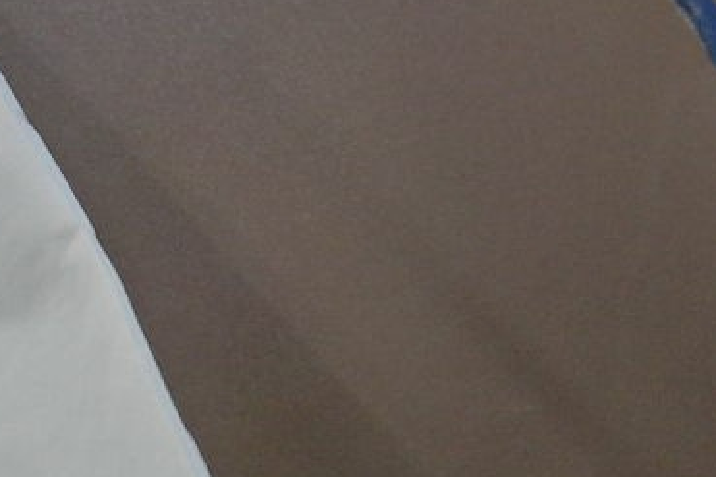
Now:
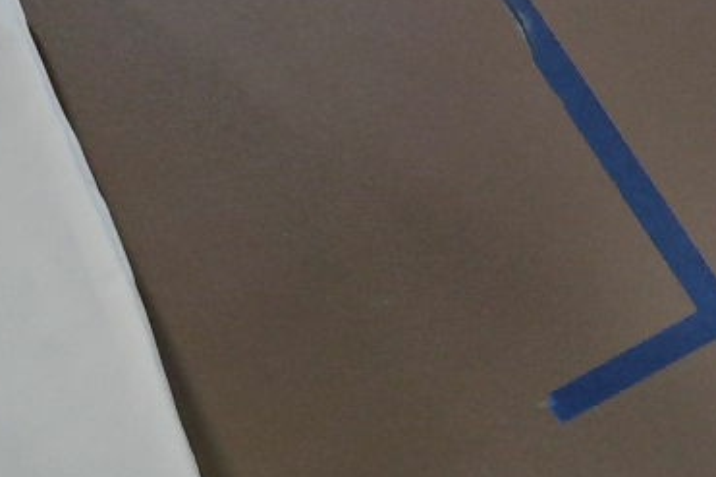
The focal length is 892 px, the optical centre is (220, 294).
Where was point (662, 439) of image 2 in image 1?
out of view
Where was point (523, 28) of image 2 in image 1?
[691, 15]
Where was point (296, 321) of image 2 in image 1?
[389, 437]
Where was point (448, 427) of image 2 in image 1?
out of view
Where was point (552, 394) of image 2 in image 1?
out of view
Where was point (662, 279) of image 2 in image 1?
out of view
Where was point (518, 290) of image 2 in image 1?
out of view
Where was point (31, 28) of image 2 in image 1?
out of view
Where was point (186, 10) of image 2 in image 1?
out of view
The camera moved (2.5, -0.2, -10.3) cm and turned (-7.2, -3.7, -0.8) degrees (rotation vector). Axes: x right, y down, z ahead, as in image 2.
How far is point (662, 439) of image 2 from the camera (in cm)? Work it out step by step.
Match in image 1: out of view, so can't triangulate
Depth: about 27.6 cm
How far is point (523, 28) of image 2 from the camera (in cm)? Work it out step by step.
Match in image 1: (691, 15)
Lens distortion: small
Without the rotation = (691, 15) rotated by (7.2, 3.7, 0.8) degrees = (799, -120)
Shift in x = 799 - 523 = 276 px
Pixels from centre = 799 - 220 = 579 px
Depth = (focal length * move right - pixels from centre * move ahead) / shift = (892 * 2.5 - 579 * (-10.3)) / 276 = (2230 - (-5963.7)) / 276 = 8193.7 / 276 = 29.7 cm
